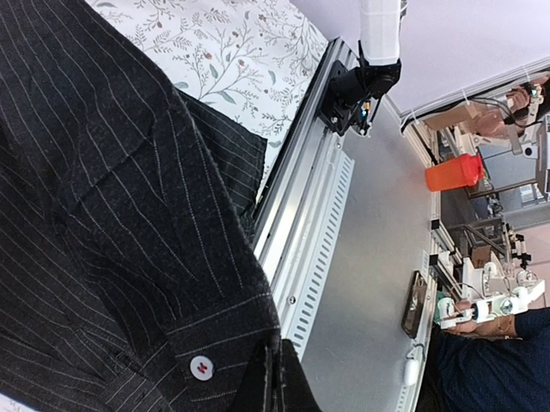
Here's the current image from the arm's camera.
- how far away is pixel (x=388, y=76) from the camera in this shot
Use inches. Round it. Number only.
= 17
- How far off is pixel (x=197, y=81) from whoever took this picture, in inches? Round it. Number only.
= 13
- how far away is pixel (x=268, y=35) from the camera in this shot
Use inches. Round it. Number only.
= 18
